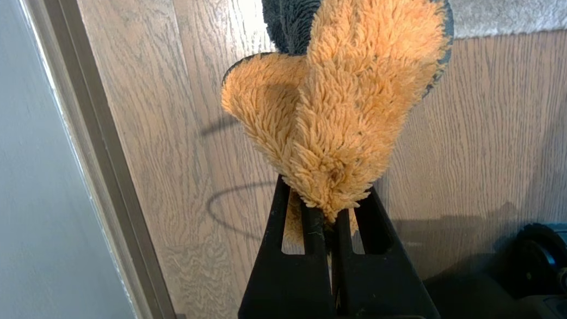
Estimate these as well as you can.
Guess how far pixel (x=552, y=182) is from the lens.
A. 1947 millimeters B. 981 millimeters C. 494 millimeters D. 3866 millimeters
C
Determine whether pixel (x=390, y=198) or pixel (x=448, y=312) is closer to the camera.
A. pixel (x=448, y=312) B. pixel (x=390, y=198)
A
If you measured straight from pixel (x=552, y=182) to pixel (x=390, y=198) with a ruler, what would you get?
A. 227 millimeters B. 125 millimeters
A
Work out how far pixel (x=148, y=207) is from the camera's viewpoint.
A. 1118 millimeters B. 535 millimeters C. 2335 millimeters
B
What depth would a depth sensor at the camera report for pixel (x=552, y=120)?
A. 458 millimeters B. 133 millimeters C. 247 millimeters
A
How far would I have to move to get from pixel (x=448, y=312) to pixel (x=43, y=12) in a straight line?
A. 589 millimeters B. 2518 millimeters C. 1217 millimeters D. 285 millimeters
A
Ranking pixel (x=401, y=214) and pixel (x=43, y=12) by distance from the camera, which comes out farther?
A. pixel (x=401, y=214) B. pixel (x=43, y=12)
A
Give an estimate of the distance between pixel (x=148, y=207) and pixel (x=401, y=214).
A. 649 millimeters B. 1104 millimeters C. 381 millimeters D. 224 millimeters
C
